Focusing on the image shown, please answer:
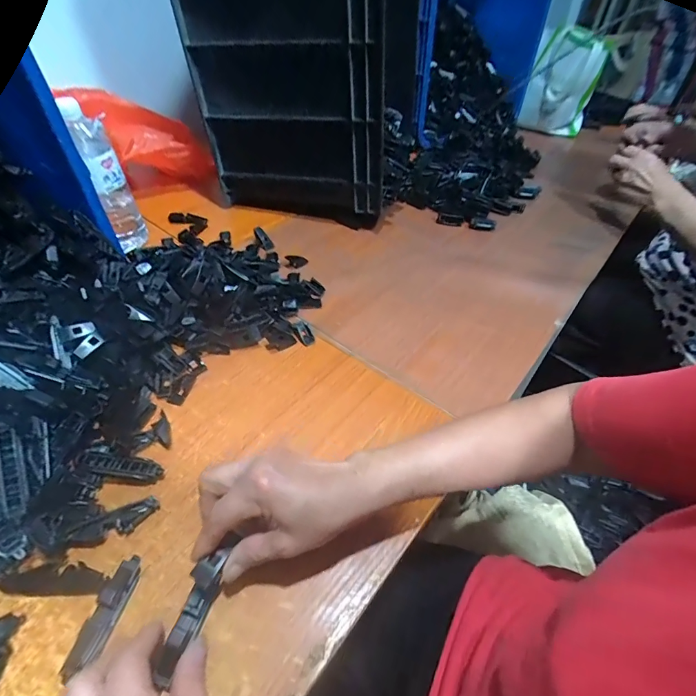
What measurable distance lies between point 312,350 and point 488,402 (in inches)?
8.93

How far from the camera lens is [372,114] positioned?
1.944 ft

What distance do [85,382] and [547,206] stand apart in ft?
2.948

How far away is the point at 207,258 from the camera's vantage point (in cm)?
53.9

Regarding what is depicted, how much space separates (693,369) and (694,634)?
175mm

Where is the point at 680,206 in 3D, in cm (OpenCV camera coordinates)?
(62.0, -26.4, 73.3)

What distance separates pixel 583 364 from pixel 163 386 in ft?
2.949

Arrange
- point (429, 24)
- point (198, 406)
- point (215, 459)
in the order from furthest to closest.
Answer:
point (429, 24)
point (198, 406)
point (215, 459)

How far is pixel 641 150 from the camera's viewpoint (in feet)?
2.491

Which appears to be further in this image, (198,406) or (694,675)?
(198,406)

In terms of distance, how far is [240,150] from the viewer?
0.711 m

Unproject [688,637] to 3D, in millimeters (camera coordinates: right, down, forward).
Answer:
(168, 143, 195)

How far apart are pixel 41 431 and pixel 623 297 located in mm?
999

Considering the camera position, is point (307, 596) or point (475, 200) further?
point (475, 200)

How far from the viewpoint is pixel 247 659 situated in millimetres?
292

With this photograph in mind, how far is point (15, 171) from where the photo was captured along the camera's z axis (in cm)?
46.5

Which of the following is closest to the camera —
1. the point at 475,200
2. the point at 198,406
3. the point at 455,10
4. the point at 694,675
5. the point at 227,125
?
the point at 694,675

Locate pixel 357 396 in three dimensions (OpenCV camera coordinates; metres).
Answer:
(0.011, 0.057, 0.461)

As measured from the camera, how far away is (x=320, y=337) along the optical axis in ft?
1.726

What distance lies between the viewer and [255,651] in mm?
296

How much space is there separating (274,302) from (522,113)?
1.205m

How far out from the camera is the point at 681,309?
0.770 metres

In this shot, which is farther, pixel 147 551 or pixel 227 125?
pixel 227 125
